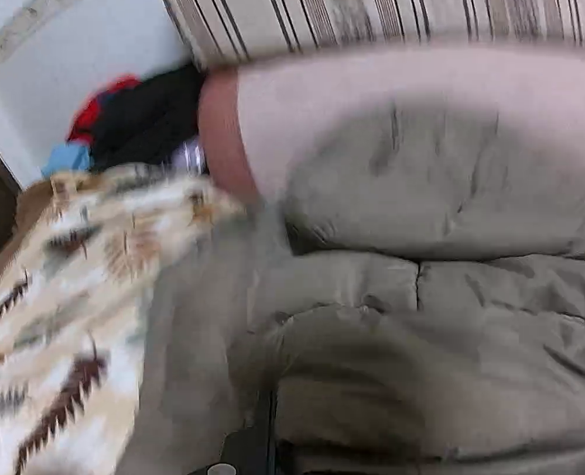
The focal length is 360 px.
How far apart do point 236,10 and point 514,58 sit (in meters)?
0.411

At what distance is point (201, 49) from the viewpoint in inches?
20.12

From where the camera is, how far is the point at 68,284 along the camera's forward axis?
0.511m

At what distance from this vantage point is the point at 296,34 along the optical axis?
478 millimetres

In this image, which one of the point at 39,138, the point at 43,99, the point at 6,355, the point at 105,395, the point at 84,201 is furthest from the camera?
the point at 39,138

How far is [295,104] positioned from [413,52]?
0.196 m

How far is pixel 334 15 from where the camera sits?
451 millimetres

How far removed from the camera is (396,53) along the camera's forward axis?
46.7cm

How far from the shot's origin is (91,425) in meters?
0.308

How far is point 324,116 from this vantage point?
0.498m

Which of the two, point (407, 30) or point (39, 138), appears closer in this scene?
point (407, 30)

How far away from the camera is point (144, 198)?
1.932ft

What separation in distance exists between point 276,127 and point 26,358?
50.1 centimetres

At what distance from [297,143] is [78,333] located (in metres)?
0.409

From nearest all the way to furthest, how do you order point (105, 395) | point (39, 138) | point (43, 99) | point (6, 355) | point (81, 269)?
point (105, 395) → point (6, 355) → point (81, 269) → point (43, 99) → point (39, 138)

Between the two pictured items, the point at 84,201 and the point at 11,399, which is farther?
the point at 84,201

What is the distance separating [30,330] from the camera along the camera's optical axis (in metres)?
0.447

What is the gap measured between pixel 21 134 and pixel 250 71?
964 mm

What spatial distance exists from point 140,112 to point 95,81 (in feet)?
1.015

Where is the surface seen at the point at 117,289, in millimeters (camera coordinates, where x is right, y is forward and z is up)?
(-251, 468, -67)

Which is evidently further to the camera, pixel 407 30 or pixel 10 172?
pixel 10 172

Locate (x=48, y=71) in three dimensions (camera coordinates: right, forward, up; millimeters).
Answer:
(-693, 796, 533)

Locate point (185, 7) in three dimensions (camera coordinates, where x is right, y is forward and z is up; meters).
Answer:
(-0.159, 0.465, 0.374)
